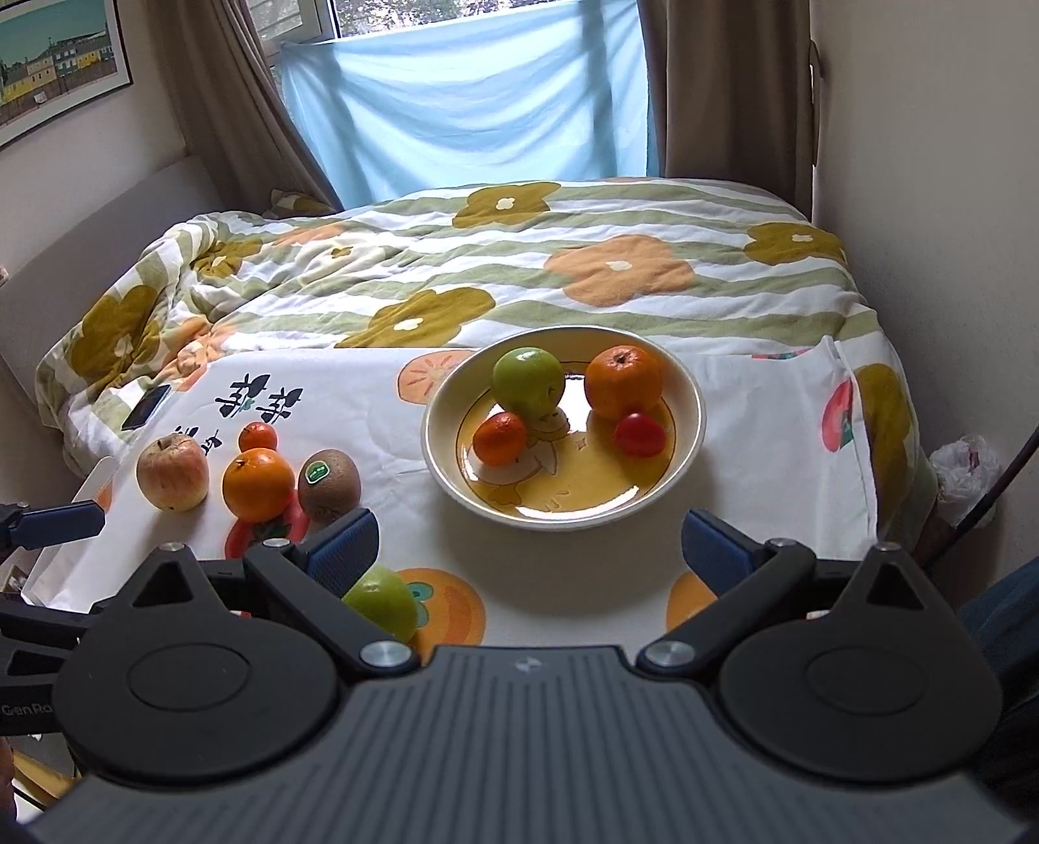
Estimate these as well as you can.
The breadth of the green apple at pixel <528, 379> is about 0.053 meters.
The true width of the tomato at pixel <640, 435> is 0.035 meters.
